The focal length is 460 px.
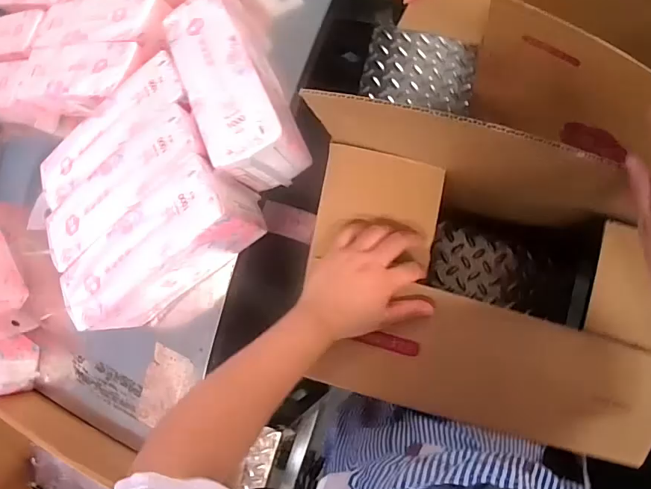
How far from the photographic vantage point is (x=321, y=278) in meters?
0.463

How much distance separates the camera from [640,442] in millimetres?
391

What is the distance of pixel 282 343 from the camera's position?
0.399 meters

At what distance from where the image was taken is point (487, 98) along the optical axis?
75.2 cm

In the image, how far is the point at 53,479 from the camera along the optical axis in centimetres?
82.2

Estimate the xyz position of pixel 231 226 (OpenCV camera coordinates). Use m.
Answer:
(-0.106, -0.021, 0.516)

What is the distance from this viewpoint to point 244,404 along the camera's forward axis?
355mm

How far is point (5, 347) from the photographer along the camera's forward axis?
1.999ft

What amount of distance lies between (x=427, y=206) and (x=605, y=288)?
0.216m

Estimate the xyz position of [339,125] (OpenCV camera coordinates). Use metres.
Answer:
(0.015, -0.133, 0.503)

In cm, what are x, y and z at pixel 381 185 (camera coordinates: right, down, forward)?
(6.1, -6.5, 49.9)

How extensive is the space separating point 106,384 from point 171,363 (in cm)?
13.5

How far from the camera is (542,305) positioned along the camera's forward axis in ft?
2.566

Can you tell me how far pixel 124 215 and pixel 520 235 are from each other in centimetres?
66.4

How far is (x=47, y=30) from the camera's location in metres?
0.602
